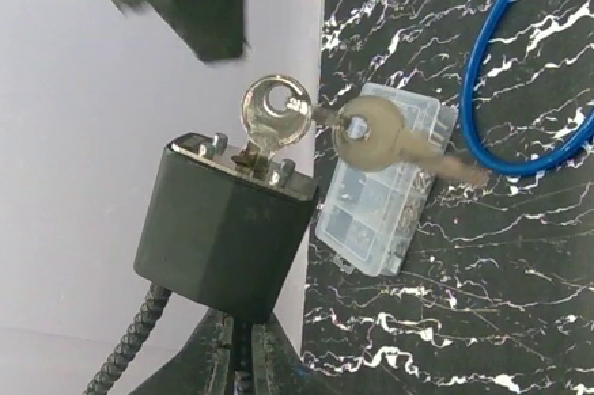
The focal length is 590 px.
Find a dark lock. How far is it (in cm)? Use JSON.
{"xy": [231, 209], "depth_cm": 12.2}
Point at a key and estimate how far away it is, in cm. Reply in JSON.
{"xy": [375, 141], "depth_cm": 12.7}
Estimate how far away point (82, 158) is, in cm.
74.4
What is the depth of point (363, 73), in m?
0.789
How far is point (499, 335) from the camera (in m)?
0.533
